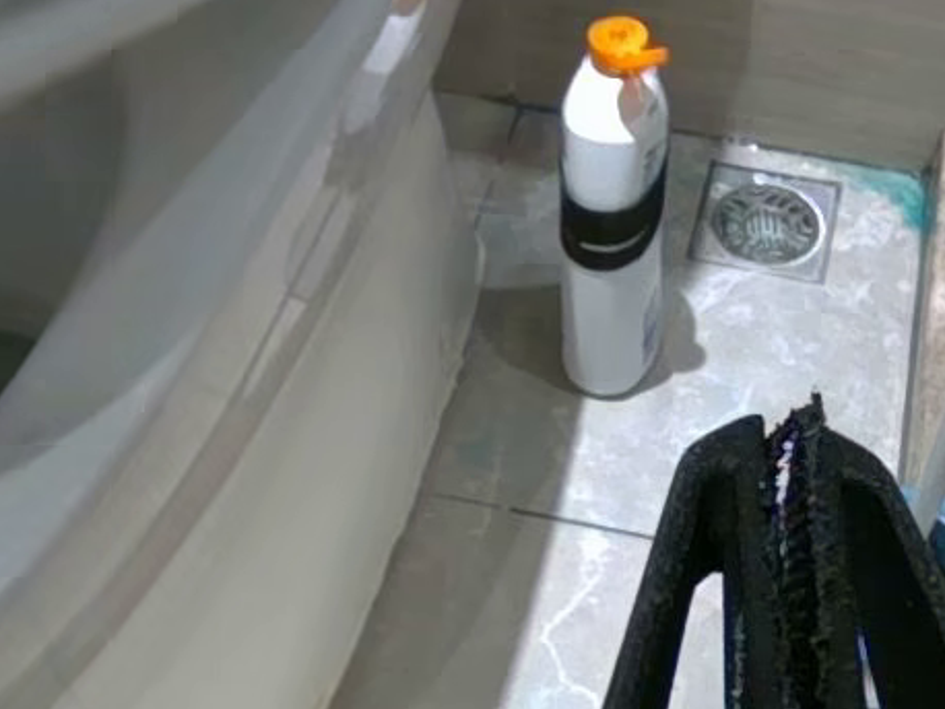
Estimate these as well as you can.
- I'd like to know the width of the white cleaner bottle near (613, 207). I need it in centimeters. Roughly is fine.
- 6cm.
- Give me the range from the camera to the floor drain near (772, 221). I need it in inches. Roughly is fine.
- 39in.
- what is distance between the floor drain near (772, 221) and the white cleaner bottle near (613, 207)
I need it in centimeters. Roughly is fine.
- 27cm.
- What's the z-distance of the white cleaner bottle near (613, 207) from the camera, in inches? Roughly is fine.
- 30in.
